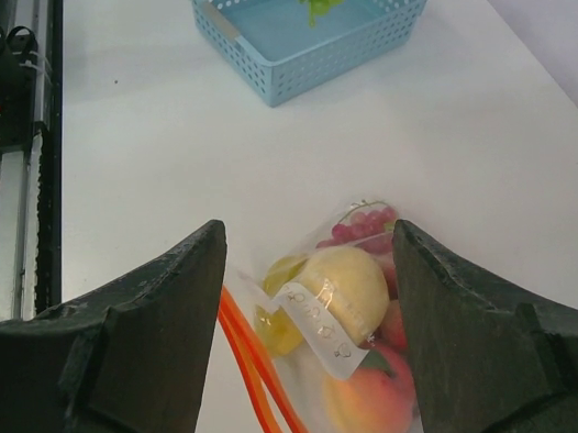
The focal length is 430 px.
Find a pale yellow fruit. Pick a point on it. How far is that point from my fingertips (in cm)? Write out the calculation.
Where the fingertips would meet: pixel (309, 228), depth ≈ 14.9 cm
Pale yellow fruit: pixel (344, 276), depth ≈ 33.0 cm
Forward = object depth - fingertip depth = 33.0 - 14.9 = 18.1 cm
Right of the fingertips ≈ 2.5 cm
Down from the fingertips ≈ 5.7 cm
Distance = √(forward² + right² + down²) = √(18.1² + 2.5² + 5.7²) = 19.1 cm
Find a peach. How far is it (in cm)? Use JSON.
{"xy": [368, 406], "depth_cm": 31.8}
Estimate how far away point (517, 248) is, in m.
0.486
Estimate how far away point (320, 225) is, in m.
0.475
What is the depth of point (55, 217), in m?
0.454
